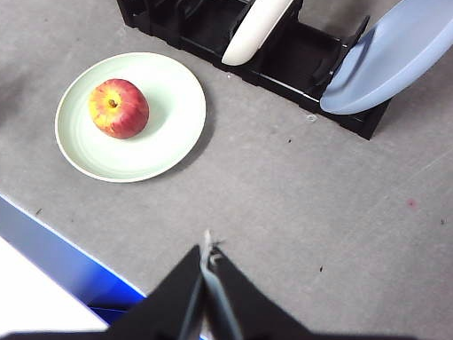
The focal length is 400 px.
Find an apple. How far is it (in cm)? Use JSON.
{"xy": [120, 108], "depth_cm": 47.8}
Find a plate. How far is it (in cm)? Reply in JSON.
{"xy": [175, 119], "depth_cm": 54.1}
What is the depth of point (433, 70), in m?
0.54
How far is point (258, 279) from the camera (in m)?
0.45
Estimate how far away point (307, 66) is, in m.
0.55
